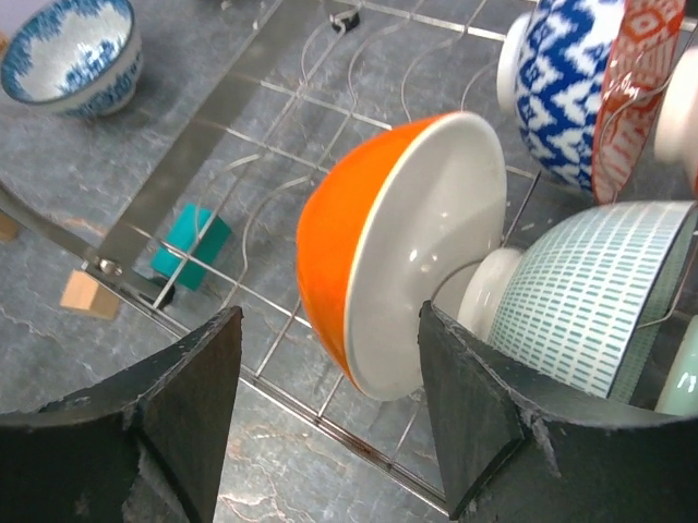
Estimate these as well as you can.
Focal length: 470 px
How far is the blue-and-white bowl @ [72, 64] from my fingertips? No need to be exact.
40 centimetres
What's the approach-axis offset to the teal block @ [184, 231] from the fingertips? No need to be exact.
13 centimetres
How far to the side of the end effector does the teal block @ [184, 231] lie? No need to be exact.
10 centimetres left
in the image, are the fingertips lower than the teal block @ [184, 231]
yes
